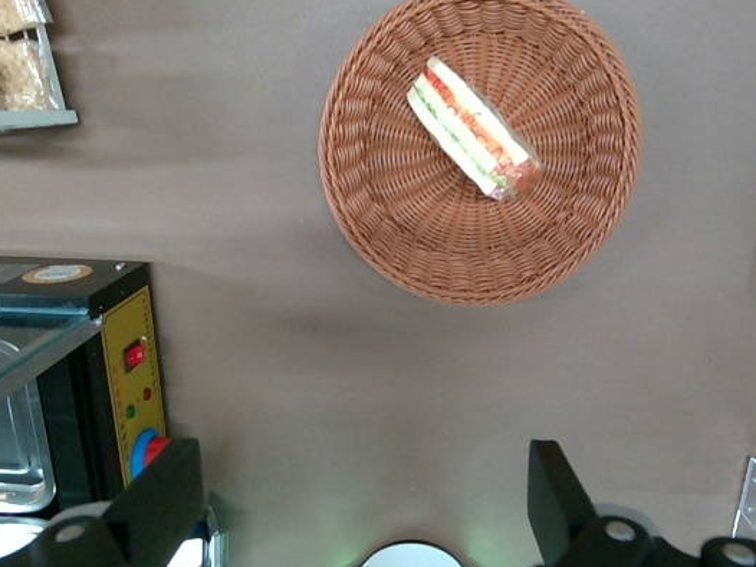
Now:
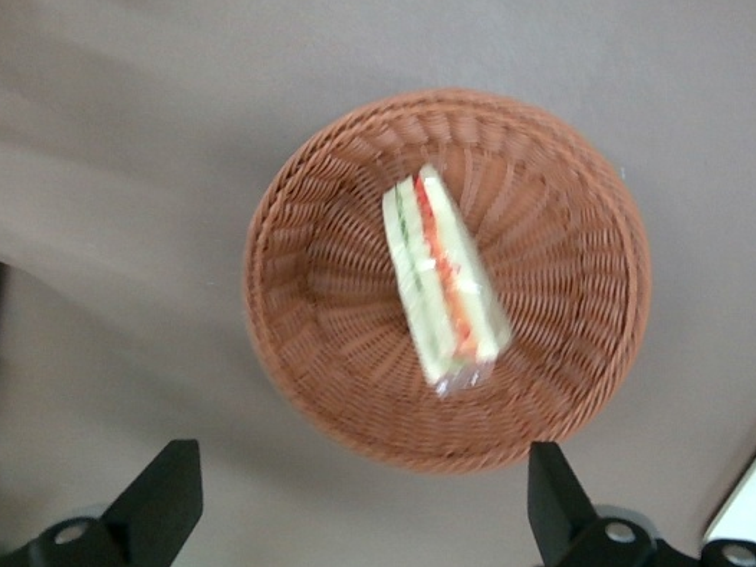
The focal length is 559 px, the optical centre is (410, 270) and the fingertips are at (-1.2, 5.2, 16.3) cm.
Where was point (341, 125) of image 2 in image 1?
[358, 48]
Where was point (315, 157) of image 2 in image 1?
[348, 79]
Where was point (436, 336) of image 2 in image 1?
[479, 163]
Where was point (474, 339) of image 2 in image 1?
[508, 153]
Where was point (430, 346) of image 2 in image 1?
[477, 170]
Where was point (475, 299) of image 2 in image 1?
[498, 127]
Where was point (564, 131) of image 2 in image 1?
out of view
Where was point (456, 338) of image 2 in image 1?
[494, 156]
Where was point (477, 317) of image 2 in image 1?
[504, 139]
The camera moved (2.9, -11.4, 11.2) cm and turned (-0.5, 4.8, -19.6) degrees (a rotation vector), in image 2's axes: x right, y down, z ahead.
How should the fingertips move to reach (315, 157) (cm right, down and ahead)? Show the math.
Same point in image 1: (348, 79)
Lens distortion: small
Corrected for the turn = (348, 79) rotated by (0.5, -4.8, 19.6) degrees = (370, 54)
Parallax in y = 54 − 157 = -103 px
Pixels from centre = 54 − 270 = -216 px
Depth = (focal length × move down − pixels from centre × move ahead) ÷ parallax = (559 × (-11.4) − (-216) × 11.2) ÷ (-103) = (-6372.6 − (-2419.2)) ÷ (-103) = -3953.4 ÷ (-103) = 38.4 cm
Right of the camera = (x − centre x) × depth ÷ focal length = (315 − 410) × 38.4 ÷ 559 = -6.5 cm
Down from the camera = (y − centre y) × depth ÷ focal length = (157 − 270) × 38.4 ÷ 559 = -7.8 cm
From the fingertips = (right, down, depth) − fingertips = (-6.5, -7.8, 38.4) − (-1.2, 5.2, 16.3) = (-5.3, -13.0, 22.1) cm
Would the fingertips close on that exact spot? no
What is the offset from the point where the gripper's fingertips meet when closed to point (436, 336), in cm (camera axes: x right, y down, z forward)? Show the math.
Same point in image 1: (479, 163)
Lens distortion: small
Corrected for the turn = (479, 163) rotated by (0.5, -4.8, 19.6) degrees = (465, 180)
Parallax in y = 180 − 336 = -156 px
Pixels from centre = 180 − 270 = -90 px
Depth = (focal length × move down − pixels from centre × move ahead) ÷ parallax = (559 × (-11.4) − (-90) × 11.2) ÷ (-156) = (-6372.6 − (-1008)) ÷ (-156) = -5364.6 ÷ (-156) = 34.4 cm
Right of the camera = (x − centre x) × depth ÷ focal length = (436 − 410) × 34.4 ÷ 559 = 1.6 cm
Down from the camera = (y − centre y) × depth ÷ focal length = (336 − 270) × 34.4 ÷ 559 = 4.1 cm
From the fingertips = (right, down, depth) − fingertips = (1.6, 4.1, 34.4) − (-1.2, 5.2, 16.3) = (2.8, -1.1, 18.1) cm
Would the fingertips close on that exact spot? no
